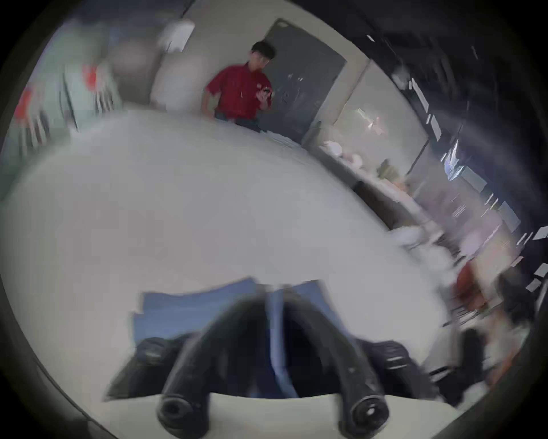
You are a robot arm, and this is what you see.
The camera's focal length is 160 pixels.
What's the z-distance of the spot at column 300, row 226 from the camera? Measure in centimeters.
38.4 centimeters
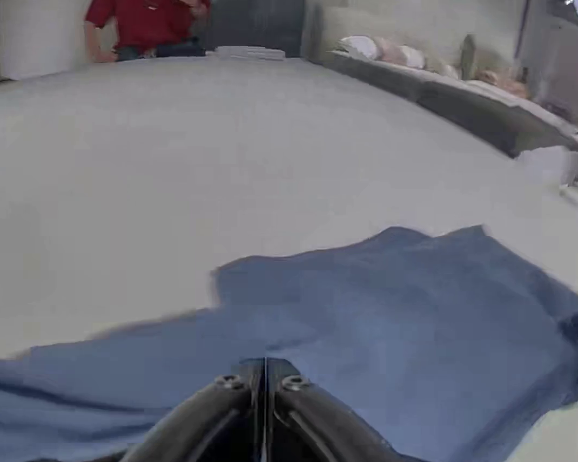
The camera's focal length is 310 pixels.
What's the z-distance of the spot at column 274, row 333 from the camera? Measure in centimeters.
15.2 centimeters
